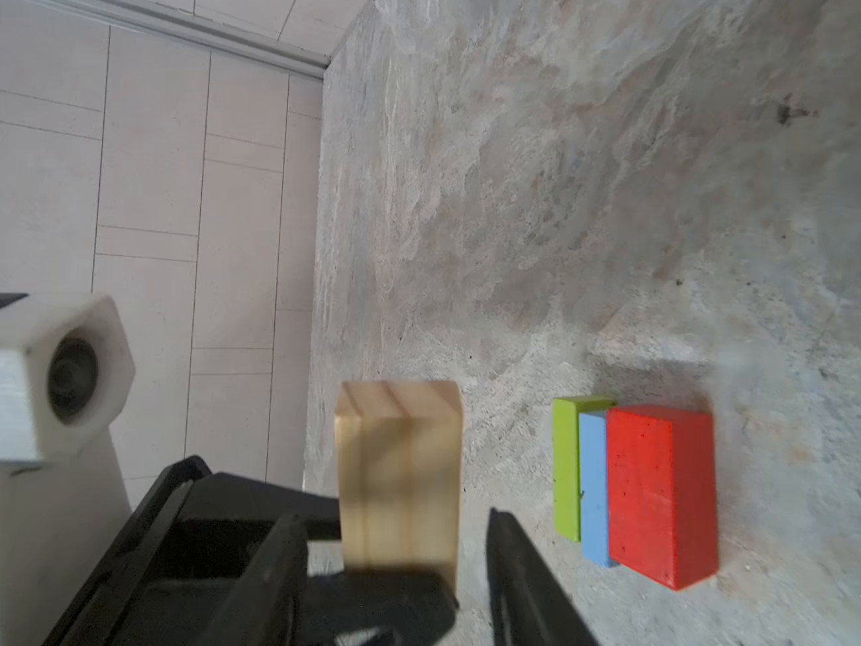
Question: From the jaws, how far left or right is the plain tan block at pixel 399,476?
Answer: right by 0.2 cm

Question: What vertical correction in the tool frame aligns the tool tip with the plain tan block at pixel 399,476?
Answer: up by 0.4 cm

Question: Project the fingertip-to-plain tan block at pixel 399,476 vector onto the approach axis: how long is it?
Answer: about 1.2 cm

